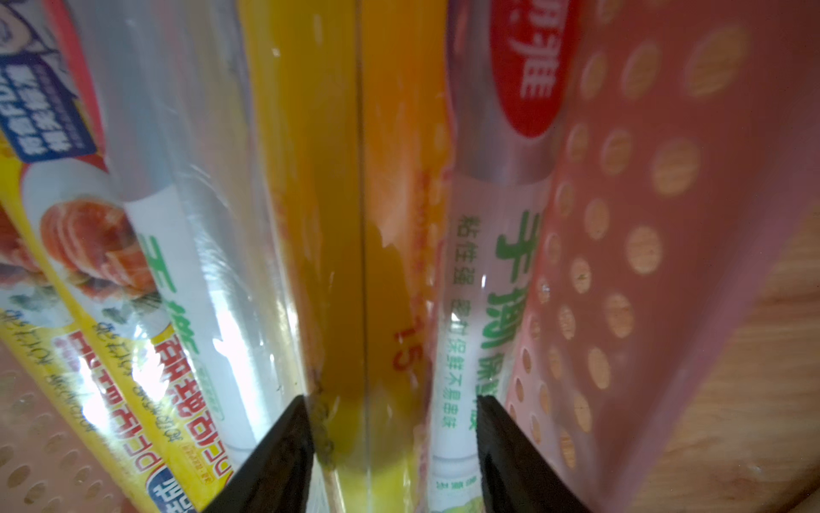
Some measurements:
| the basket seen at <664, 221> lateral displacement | Right 4.6 cm |
